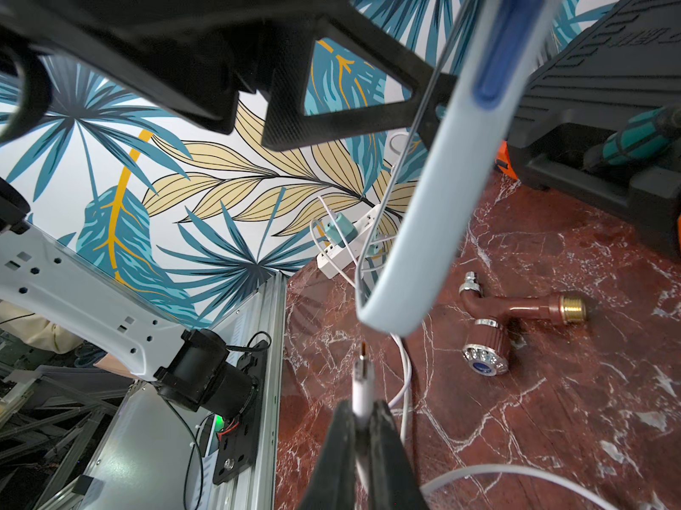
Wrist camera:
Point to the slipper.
no slipper in this image

